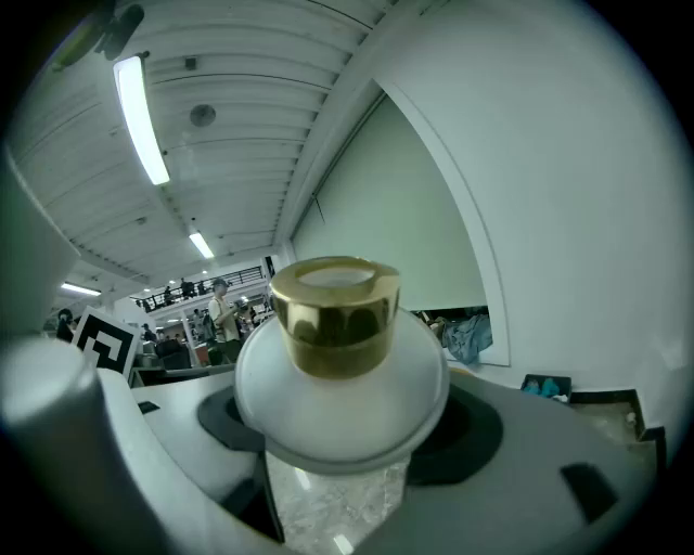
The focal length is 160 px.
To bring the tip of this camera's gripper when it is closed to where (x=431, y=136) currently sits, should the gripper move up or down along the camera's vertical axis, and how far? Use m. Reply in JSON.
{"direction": "up", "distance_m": 0.944}

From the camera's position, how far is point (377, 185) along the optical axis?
145.9cm

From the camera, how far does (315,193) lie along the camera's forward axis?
2.43 m

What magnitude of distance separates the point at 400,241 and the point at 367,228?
460 mm

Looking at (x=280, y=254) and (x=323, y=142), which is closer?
(x=323, y=142)

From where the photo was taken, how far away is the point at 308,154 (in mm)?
1807

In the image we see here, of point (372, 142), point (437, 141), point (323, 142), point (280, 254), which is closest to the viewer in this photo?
point (437, 141)

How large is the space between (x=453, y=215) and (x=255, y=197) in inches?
110.71

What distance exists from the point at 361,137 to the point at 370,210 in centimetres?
82.7

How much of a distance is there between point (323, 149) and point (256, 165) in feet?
3.09

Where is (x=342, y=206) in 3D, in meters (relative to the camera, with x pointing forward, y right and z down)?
(1.993, -0.074, -0.932)

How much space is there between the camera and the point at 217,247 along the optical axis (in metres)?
3.10

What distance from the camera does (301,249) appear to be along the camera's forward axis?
3490mm

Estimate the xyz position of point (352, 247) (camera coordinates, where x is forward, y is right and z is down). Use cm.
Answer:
(202.7, 6.4, -39.5)

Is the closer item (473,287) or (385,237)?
(473,287)

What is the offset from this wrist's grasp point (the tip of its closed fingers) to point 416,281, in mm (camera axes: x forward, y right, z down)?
(1285, 621, -34)

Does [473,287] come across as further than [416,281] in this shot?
No

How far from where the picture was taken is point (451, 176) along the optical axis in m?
0.76

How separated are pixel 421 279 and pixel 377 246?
0.57 meters

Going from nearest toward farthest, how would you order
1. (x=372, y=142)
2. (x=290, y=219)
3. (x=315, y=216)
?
(x=372, y=142) → (x=315, y=216) → (x=290, y=219)

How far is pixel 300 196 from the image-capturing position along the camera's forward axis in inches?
95.51

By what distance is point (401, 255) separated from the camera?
1.46 m

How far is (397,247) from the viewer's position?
1479mm

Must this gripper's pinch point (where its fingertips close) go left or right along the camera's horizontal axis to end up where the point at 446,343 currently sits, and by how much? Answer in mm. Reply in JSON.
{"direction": "right", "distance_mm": 734}

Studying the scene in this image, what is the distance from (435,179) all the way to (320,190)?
1.79 m

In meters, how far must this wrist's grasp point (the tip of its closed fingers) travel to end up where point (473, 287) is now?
1.27

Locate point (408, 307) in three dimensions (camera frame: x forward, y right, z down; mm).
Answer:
(1534, 590, 275)
